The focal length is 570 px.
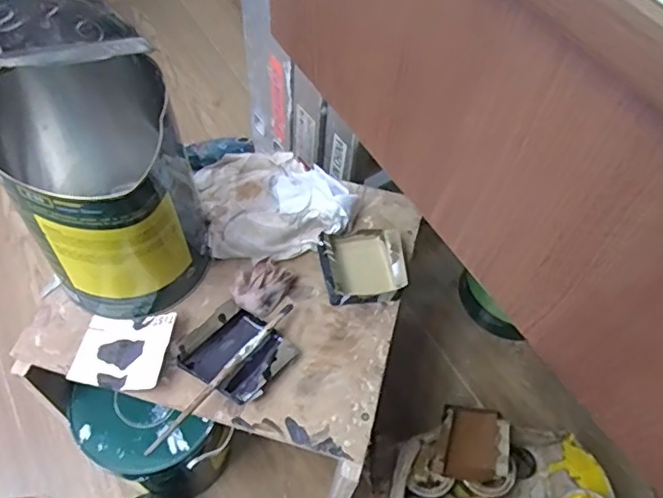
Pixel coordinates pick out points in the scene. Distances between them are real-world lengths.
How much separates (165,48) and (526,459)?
1.005m

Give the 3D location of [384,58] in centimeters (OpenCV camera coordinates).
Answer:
(2.7, -9.7, 29.3)

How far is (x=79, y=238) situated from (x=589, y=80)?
0.369m

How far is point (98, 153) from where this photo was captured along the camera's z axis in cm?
56.6

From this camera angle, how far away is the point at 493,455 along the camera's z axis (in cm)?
71.4

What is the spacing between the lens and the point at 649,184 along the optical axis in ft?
0.630

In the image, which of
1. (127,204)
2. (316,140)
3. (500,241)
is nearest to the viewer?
(500,241)

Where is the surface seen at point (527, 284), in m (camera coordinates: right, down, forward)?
(0.089, 0.016, 0.269)

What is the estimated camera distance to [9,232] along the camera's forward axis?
938 mm

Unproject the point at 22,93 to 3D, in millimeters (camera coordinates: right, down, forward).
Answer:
(-263, -133, 469)

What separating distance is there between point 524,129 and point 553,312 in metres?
0.086

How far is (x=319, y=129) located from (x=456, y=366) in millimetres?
430

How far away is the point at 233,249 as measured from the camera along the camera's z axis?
0.588 meters

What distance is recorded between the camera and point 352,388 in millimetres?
537

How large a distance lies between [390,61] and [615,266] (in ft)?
0.471

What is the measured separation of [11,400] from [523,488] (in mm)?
722

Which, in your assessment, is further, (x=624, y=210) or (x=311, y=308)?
(x=311, y=308)

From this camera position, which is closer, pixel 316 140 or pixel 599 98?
pixel 599 98

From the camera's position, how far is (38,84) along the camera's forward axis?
471mm

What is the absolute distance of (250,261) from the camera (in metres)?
0.589

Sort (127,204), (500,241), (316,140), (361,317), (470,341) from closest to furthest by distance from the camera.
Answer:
(500,241) → (127,204) → (361,317) → (316,140) → (470,341)

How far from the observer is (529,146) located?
0.757 feet

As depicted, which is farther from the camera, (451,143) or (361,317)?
(361,317)
